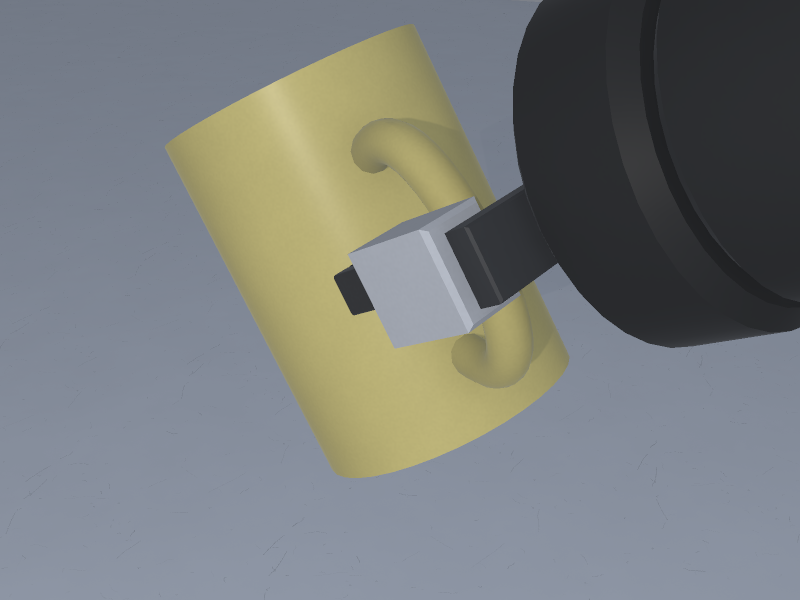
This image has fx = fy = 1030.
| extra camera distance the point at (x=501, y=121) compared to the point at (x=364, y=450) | 47.8 inches |
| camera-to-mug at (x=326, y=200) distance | 9.2 inches |
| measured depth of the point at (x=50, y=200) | 44.9 inches |
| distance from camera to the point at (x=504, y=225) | 6.9 inches |
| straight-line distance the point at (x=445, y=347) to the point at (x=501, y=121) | 49.5 inches |
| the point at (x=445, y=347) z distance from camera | 9.4 inches |
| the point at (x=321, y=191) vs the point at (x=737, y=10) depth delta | 3.4 inches |
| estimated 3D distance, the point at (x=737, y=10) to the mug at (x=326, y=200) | 4.3 inches |
